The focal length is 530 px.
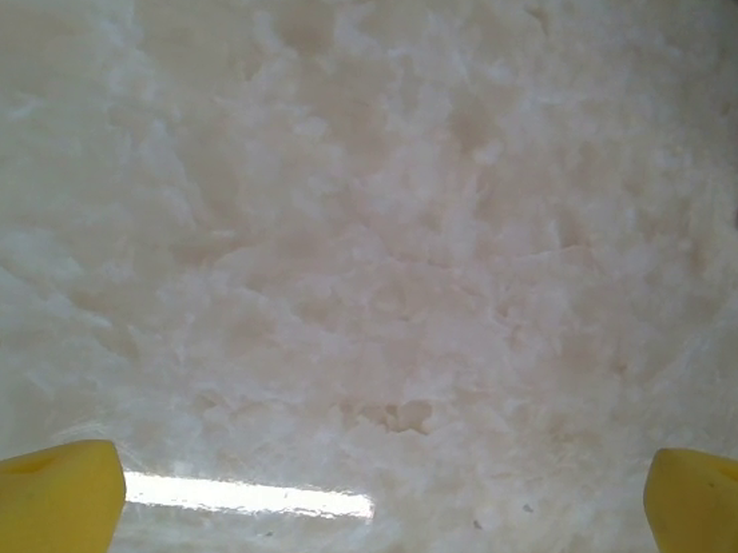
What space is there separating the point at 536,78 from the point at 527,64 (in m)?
0.013

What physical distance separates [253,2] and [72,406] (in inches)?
10.08

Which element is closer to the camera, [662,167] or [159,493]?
[159,493]

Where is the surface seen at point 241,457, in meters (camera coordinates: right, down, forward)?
(-0.084, 0.119, 0.348)

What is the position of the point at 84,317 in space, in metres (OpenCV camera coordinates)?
(-0.160, 0.023, 0.299)

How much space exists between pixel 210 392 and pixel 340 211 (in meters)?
0.142

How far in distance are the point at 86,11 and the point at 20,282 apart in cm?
14.7

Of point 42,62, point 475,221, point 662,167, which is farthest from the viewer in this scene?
point 662,167

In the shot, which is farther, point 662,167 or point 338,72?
point 662,167

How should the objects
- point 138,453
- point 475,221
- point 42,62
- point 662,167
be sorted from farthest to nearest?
1. point 662,167
2. point 475,221
3. point 138,453
4. point 42,62

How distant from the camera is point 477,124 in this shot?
0.376 m

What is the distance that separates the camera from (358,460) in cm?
38.3

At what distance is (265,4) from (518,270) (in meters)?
0.257

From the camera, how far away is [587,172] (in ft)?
1.385

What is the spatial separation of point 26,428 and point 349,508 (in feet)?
0.714

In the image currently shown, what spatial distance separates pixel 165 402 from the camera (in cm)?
32.3

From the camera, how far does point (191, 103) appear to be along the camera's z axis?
302mm

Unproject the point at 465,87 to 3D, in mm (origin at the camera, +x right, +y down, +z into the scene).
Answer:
(68, -133, 367)

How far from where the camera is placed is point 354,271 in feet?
1.174

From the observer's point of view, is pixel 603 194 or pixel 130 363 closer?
pixel 130 363

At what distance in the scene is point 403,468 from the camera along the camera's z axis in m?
0.399

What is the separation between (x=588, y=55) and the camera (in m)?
0.403

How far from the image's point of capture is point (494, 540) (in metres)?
0.448
